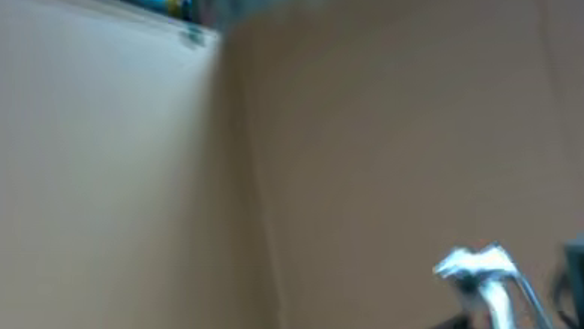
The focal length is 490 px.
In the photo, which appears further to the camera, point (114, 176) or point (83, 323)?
point (114, 176)

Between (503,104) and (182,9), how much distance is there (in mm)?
951

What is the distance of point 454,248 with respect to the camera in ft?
3.040

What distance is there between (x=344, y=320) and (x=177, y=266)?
0.391 meters

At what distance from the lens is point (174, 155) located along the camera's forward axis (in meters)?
0.951

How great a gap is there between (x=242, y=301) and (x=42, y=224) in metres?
0.487

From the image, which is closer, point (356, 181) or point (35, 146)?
point (35, 146)

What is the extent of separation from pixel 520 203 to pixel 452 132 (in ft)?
0.561

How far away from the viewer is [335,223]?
1.048m

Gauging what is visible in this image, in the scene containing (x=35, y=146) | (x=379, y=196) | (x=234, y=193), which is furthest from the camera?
(x=234, y=193)

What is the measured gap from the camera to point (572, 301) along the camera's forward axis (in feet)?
1.162

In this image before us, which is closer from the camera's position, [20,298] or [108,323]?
[20,298]

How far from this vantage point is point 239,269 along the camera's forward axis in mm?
1056

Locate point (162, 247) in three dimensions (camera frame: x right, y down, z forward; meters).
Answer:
(-0.240, 0.153, 0.884)

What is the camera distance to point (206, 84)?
1069mm

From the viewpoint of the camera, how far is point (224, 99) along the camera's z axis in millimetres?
1112

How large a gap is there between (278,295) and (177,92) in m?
0.515

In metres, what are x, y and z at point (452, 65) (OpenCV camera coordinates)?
(0.291, -0.179, 0.919)

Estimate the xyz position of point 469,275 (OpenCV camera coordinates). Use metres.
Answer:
(0.140, 0.088, 0.388)

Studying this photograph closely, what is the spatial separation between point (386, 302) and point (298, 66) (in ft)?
1.754

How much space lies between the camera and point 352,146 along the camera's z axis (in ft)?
3.356

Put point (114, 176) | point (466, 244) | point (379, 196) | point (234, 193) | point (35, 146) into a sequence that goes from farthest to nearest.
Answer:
point (234, 193) → point (379, 196) → point (466, 244) → point (114, 176) → point (35, 146)

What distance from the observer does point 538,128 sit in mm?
853
